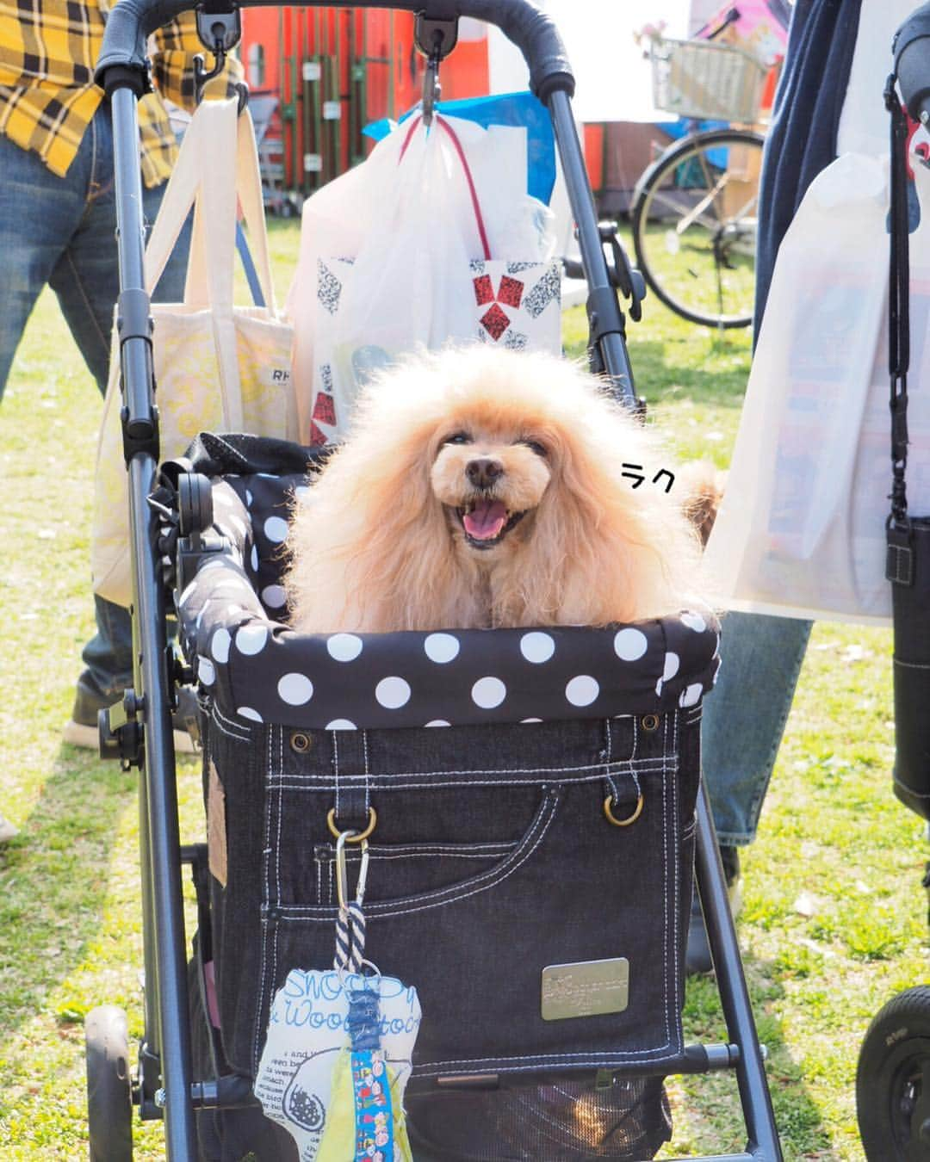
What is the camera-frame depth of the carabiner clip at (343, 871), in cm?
136.5
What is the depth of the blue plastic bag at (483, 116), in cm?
244.7
